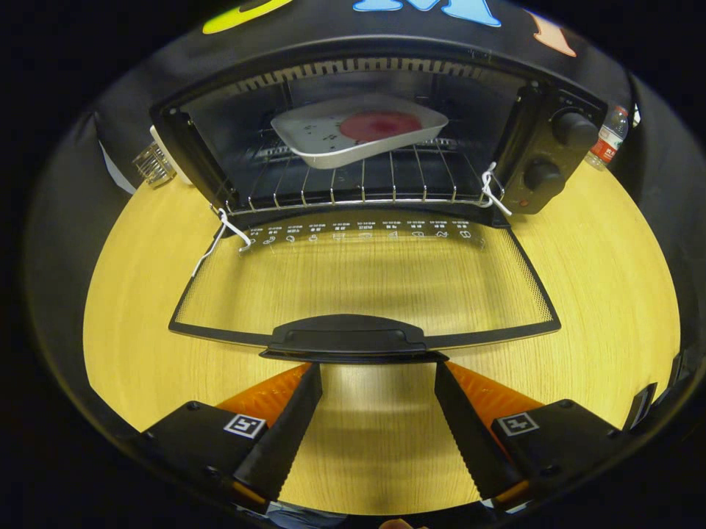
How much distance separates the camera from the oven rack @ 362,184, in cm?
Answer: 19.1 cm
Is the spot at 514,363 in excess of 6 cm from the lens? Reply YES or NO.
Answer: YES
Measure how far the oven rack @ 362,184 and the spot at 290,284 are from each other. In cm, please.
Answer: 11.6 cm
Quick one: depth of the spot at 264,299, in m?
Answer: 0.196 m
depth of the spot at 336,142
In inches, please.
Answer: 7.0 in
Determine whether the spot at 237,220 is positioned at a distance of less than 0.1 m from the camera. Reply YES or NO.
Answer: NO
